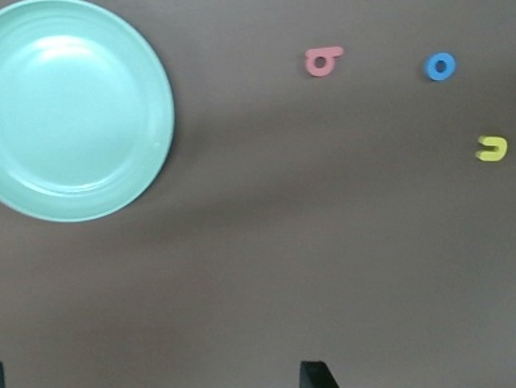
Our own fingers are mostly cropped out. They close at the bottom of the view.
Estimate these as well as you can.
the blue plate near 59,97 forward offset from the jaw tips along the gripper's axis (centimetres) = 30.1
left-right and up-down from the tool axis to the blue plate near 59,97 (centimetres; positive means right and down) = [-10.5, -11.5]
